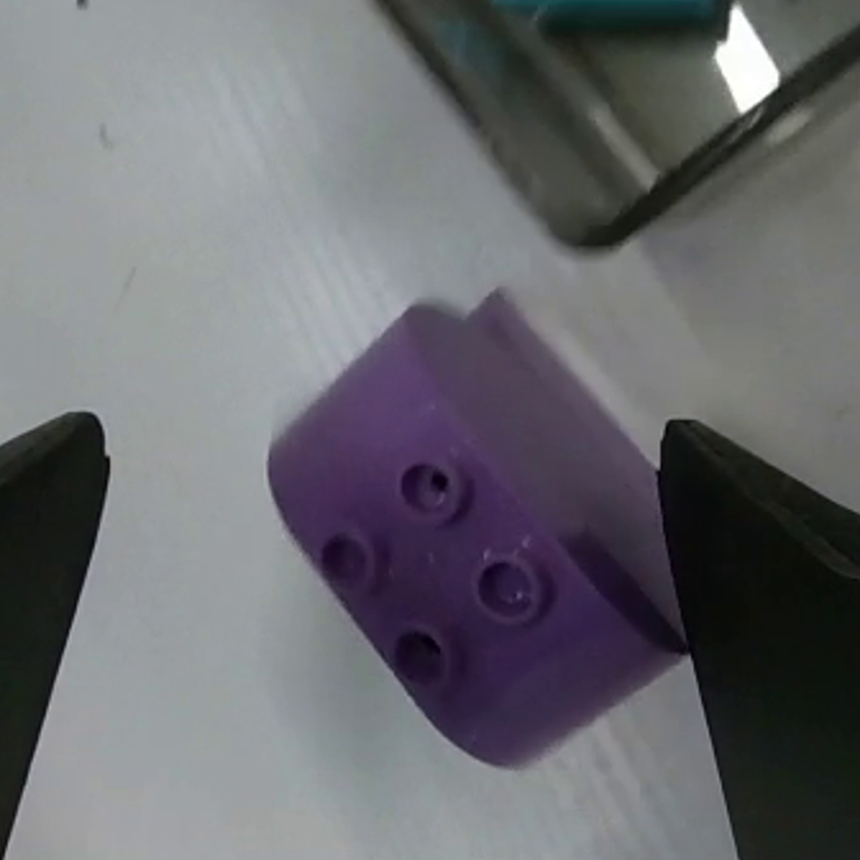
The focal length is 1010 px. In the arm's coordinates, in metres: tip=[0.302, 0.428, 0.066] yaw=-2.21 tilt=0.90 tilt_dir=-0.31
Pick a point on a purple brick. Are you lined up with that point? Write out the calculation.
Purple brick: pixel (449, 482)
Spot straight below the gripper: (377, 439)
Gap right in the picture ≈ 0.017 m
Gap up in the picture ≈ -0.002 m
Picture right, in the arm's axes = (cos(yaw), sin(yaw)) = (cos(-2.21), sin(-2.21)) = (-0.597, -0.803)
Picture up, in the arm's axes = (-sin(yaw), cos(yaw)) = (0.803, -0.597)
Move = gap right × picture right + gap up × picture up = 0.017 × (-0.597, -0.803) + (-0.002) × (0.803, -0.597) = (-0.012, -0.012) m
New position = tip + move = (0.302, 0.428) + (-0.012, -0.012) = (0.290, 0.416) m
Length of the move = √((-0.012)² + (-0.012)²) = 0.017 m
Lined up (within 0.02 m)? 0.017 < 0.02, so yes
